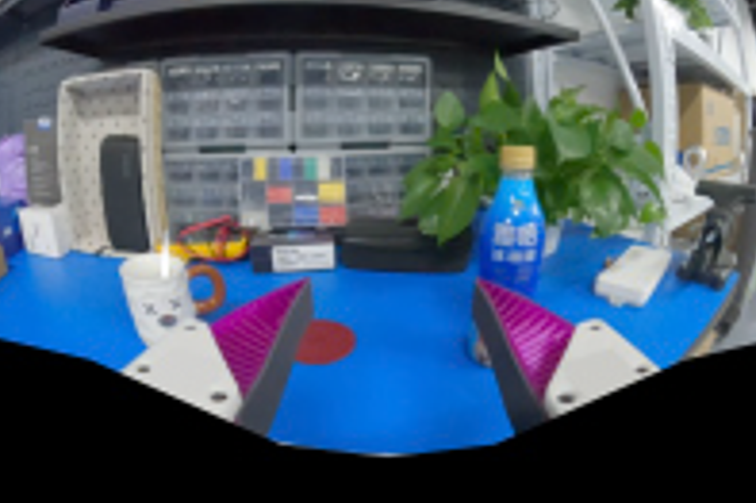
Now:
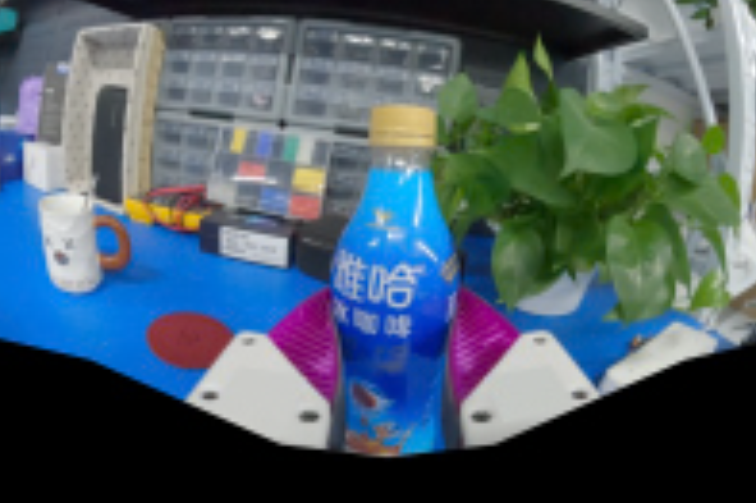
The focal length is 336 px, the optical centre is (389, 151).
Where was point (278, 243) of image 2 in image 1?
[326, 249]
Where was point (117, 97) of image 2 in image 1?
[126, 147]
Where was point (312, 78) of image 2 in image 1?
[315, 104]
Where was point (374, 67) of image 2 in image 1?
[365, 88]
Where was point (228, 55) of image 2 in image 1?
[230, 92]
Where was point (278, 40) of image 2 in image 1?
[277, 73]
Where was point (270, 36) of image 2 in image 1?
[269, 71]
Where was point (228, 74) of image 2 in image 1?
[233, 110]
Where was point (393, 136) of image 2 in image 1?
[511, 163]
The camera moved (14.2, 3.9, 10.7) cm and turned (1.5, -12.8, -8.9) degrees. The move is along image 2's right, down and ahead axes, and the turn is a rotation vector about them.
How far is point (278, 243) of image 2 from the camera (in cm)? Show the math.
In image 1: (326, 249)
Lens distortion: too large to triangulate
Estimated depth ~ 43.3 cm
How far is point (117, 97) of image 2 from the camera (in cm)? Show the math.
In image 1: (126, 147)
Lens distortion: too large to triangulate
Estimated depth ~ 44.7 cm
